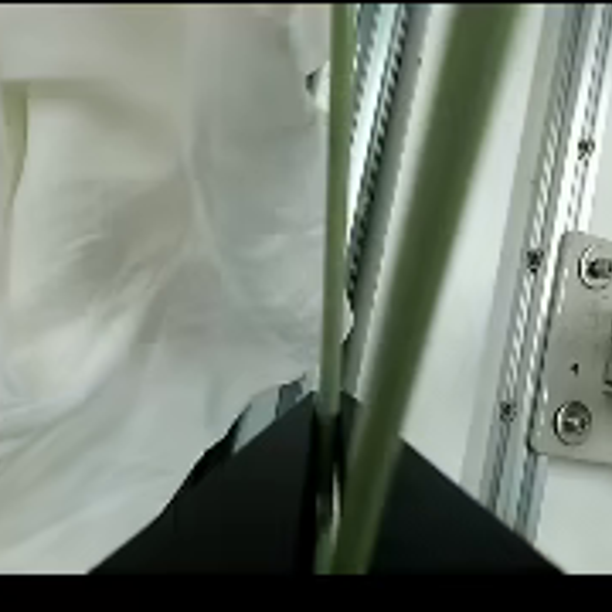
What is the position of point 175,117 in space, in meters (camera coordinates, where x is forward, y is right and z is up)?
(0.282, -0.045, 0.066)

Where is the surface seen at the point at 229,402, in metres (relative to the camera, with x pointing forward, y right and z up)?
(0.301, -0.028, -0.036)

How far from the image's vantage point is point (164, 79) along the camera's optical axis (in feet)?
0.92

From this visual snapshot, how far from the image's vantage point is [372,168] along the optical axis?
1.132ft

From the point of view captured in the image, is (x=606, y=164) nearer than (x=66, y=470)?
No

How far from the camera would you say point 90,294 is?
0.28m

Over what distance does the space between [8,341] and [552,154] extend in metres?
0.25

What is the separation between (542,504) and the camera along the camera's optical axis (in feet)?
1.23

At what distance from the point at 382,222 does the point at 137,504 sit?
0.15 metres

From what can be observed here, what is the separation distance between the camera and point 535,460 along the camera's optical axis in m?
0.36

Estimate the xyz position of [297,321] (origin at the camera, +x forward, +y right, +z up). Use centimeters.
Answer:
(30.3, -0.3, -0.6)

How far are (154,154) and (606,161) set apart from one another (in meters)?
0.23

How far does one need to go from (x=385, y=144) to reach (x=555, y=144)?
8.7 cm

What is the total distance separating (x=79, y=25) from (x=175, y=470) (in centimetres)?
15.8

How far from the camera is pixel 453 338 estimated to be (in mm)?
357

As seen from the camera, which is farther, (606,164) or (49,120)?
(606,164)

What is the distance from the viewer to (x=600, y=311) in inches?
14.45

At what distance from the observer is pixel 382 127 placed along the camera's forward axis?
13.63 inches

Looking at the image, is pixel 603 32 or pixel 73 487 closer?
pixel 73 487

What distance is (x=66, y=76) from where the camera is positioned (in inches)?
10.78

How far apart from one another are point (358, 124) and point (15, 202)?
144 millimetres
